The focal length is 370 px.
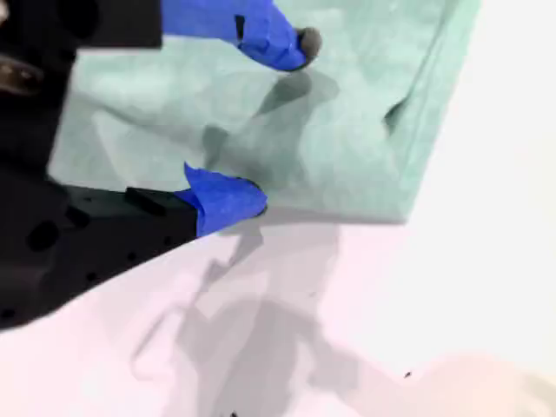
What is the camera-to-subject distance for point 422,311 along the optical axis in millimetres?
130

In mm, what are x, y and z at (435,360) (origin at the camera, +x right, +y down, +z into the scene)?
(45, 58, 125)

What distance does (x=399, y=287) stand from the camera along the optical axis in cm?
13.5

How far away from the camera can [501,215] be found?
12.5 centimetres

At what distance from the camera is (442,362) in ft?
0.405

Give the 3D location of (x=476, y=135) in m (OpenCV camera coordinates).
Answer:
(0.063, -0.025, 0.134)

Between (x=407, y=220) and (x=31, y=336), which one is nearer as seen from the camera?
(x=407, y=220)

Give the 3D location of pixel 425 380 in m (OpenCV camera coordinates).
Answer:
(0.042, 0.065, 0.125)

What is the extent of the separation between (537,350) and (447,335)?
0.079ft

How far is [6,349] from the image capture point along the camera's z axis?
0.804 ft

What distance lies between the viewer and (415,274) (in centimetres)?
13.3

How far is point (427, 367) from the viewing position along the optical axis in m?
0.125

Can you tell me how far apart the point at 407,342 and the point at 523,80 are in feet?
0.350

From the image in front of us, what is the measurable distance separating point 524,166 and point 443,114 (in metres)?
0.034

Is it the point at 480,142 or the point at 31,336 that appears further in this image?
the point at 31,336

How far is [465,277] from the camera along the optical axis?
0.126 m

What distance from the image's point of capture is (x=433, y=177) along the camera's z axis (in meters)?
0.138

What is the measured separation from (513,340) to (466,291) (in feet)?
0.062

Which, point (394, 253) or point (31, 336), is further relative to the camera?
point (31, 336)

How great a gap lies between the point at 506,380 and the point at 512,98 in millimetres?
100

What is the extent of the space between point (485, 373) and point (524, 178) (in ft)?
0.224
